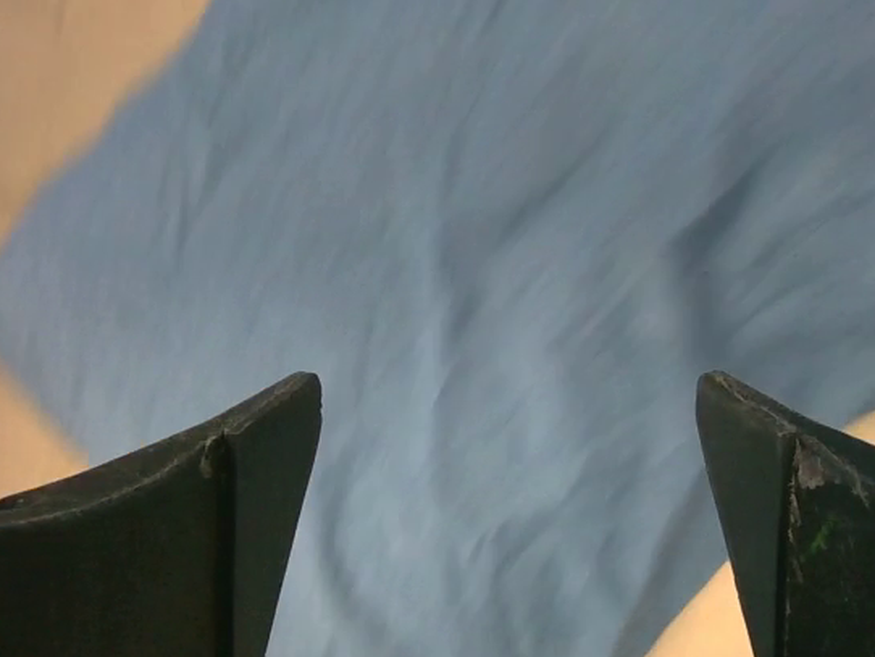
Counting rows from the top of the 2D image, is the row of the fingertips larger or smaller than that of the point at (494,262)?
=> Larger.
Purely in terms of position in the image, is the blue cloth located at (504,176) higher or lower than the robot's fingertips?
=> Higher.
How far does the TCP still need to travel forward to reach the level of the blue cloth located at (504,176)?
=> ~4.7 inches.
